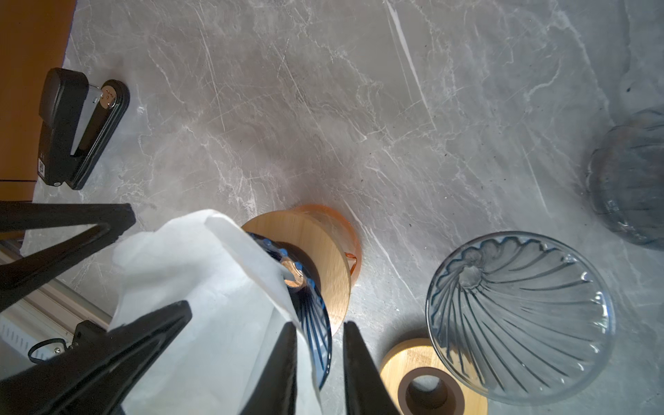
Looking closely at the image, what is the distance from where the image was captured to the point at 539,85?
8.49 inches

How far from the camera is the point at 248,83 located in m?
0.274

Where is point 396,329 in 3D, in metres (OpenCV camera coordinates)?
(0.079, 0.131, 0.253)

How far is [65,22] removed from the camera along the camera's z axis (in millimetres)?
326

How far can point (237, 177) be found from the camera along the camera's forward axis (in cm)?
28.3

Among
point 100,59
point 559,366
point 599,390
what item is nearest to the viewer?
point 559,366

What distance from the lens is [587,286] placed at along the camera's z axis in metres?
0.149

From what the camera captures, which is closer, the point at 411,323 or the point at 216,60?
the point at 411,323

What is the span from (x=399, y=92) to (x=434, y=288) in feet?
0.590

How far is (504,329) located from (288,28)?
34.3cm

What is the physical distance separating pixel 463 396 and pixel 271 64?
0.374 meters

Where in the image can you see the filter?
[215, 287]

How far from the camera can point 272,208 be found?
276 millimetres

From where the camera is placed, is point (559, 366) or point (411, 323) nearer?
point (559, 366)

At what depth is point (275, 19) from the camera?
0.263 m

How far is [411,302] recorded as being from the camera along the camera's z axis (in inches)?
9.80

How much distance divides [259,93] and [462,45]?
0.216m

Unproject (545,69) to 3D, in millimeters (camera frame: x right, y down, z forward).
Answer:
(204, -113, 214)
